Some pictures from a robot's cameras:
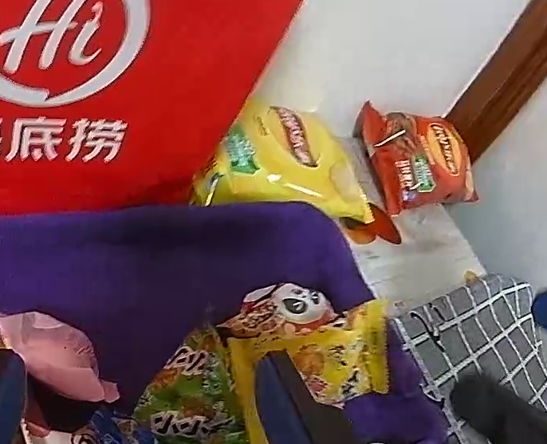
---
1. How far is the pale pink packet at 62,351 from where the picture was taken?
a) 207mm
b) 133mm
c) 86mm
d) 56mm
a
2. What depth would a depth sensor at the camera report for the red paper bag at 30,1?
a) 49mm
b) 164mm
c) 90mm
b
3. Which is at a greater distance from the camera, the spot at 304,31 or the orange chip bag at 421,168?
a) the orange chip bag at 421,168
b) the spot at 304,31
a
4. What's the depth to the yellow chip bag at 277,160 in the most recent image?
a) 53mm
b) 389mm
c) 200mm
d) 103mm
b
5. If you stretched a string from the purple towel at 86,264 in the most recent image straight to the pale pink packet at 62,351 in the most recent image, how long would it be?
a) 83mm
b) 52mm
a
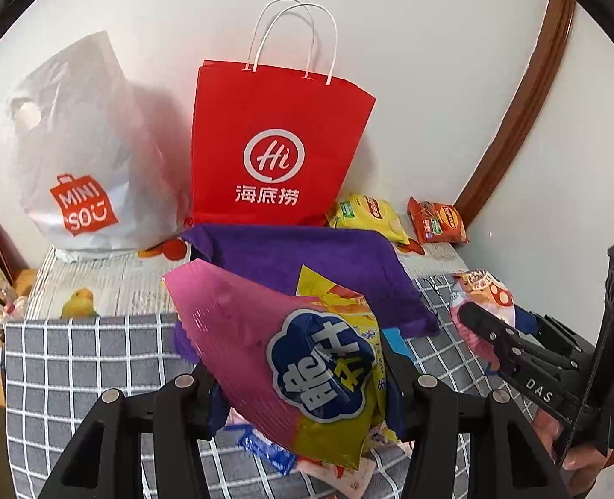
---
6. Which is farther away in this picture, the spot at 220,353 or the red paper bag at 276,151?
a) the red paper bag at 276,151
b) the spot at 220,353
a
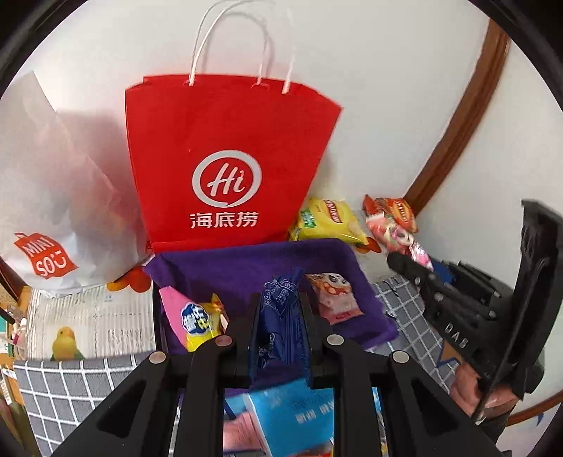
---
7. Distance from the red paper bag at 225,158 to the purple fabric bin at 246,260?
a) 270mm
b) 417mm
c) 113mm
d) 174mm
d
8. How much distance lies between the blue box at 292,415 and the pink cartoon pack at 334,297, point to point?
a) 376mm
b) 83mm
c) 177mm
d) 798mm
c
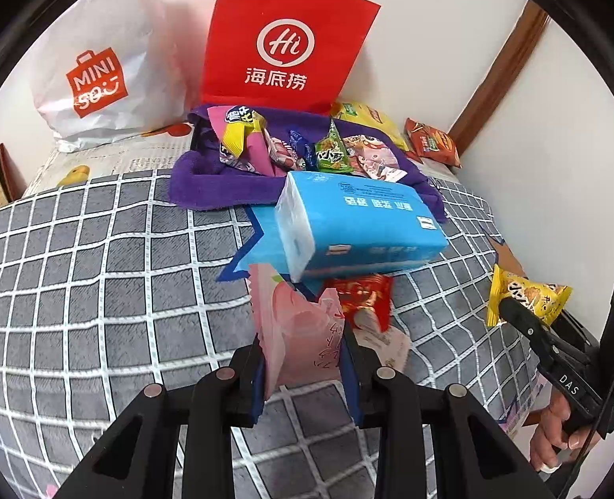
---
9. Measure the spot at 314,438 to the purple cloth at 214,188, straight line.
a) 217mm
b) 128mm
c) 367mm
a
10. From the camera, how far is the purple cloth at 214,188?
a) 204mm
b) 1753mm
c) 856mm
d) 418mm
a
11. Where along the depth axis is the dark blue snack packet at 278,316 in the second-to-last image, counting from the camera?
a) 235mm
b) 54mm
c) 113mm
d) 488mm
c
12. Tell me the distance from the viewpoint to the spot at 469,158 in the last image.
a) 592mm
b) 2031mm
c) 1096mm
a
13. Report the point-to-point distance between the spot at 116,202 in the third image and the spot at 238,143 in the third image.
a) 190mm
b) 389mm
a
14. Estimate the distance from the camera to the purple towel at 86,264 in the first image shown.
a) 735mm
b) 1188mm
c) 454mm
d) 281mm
d
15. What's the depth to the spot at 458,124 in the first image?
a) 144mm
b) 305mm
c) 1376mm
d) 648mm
d
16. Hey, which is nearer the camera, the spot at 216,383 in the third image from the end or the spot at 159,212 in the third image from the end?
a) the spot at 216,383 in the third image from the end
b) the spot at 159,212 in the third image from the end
a
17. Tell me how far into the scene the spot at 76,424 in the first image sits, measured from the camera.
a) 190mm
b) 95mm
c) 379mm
a
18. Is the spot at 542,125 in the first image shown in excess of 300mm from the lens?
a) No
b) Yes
b
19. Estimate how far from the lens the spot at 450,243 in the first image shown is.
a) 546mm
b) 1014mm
a
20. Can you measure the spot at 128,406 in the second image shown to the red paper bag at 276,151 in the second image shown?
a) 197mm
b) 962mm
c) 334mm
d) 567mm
c
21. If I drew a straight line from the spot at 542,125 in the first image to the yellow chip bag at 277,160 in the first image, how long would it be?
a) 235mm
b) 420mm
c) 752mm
b
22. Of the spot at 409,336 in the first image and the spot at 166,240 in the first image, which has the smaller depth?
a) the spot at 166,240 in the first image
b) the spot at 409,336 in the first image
a
